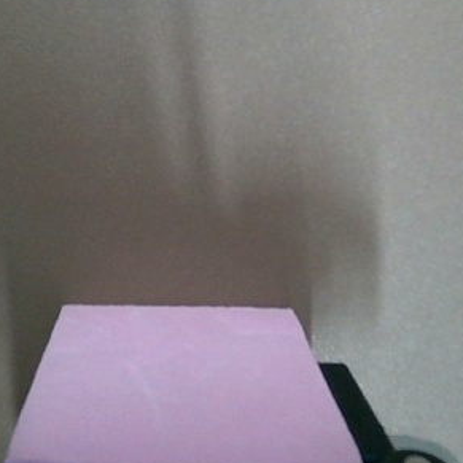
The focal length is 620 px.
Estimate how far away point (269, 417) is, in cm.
11.4
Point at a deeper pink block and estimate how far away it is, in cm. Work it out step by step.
Location: (174, 420)
Edge pixels: (19, 420), (342, 420)
Size in pixels = 342 - 19 = 323 px
True size ~ 5.9 cm
Depth = focal length * true size / size in pixels = 620 * 5.9 / 323 = 11.3 cm
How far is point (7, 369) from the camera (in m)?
0.16
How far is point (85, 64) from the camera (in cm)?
15.1
